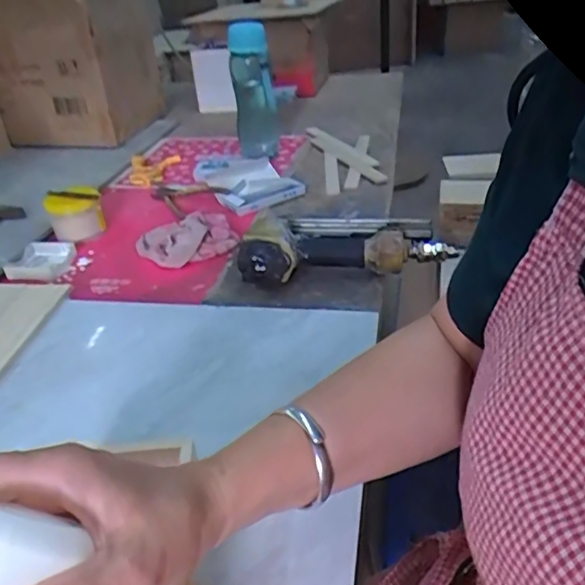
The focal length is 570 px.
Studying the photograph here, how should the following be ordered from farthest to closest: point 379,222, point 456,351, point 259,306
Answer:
point 379,222, point 259,306, point 456,351

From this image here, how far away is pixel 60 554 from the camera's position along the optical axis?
9.03 inches

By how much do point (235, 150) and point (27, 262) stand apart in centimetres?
50.7

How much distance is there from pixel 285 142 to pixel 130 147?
1.112ft

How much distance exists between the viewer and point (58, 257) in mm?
827

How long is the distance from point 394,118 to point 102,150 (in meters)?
0.636

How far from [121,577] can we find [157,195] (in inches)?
33.76

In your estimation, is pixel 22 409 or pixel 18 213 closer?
pixel 22 409

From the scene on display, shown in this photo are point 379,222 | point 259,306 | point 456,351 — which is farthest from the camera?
point 379,222

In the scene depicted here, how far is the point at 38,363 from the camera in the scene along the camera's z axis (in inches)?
22.78

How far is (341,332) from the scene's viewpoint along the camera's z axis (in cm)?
59.8

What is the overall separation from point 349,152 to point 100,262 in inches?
20.41

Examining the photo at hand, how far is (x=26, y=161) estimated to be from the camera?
1257 millimetres

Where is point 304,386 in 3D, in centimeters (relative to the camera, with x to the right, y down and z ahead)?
(1.1, 8.7, 52.8)

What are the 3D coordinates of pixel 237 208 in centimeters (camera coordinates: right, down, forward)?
(-8.5, -13.1, 88.9)

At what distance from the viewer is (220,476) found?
0.300 metres

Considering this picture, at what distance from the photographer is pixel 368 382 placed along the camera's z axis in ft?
1.186

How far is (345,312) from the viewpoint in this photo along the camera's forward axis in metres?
0.634

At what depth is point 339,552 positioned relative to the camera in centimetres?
38.0

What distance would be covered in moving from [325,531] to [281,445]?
0.347ft

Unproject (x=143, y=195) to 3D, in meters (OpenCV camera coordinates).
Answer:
(-0.269, -0.176, 1.032)

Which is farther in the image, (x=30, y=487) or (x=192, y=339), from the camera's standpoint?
(x=192, y=339)

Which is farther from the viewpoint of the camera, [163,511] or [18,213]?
[18,213]
